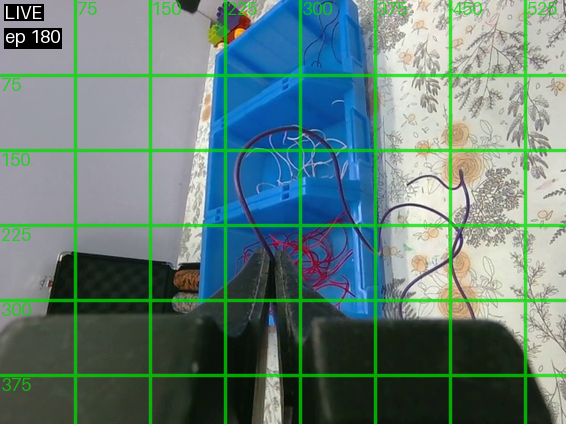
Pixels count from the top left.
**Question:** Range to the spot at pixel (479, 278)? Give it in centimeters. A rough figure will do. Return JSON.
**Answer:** {"result_cm": 35}

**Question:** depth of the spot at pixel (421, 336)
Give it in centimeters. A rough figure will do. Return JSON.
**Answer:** {"result_cm": 3}

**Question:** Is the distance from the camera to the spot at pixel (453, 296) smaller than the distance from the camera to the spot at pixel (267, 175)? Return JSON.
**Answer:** {"result": true}

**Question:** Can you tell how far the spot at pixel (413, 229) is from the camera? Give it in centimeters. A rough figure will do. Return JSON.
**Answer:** {"result_cm": 41}

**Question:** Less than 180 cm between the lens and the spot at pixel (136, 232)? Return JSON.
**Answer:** {"result": true}

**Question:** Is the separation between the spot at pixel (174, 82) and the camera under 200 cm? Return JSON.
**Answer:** {"result": true}

